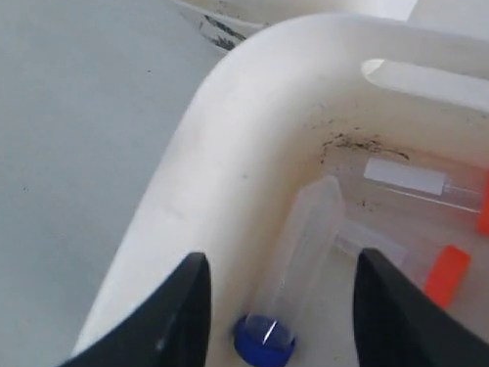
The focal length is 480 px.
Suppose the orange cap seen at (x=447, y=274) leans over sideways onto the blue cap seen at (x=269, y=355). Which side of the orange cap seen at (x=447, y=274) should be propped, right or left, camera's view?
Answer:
Left
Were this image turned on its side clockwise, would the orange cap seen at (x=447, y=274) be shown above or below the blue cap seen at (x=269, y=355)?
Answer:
Below
